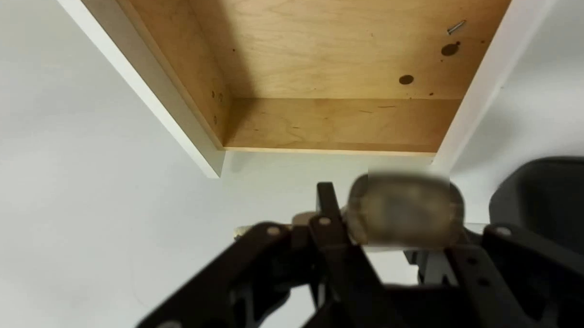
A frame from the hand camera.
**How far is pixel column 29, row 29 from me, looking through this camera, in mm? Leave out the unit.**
518

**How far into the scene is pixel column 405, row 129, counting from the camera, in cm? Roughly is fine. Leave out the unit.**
49

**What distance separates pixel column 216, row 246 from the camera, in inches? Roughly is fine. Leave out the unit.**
23

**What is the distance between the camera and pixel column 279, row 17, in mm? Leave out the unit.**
408

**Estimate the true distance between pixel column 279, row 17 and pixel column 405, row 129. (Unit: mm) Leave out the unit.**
227

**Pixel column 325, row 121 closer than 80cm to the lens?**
yes

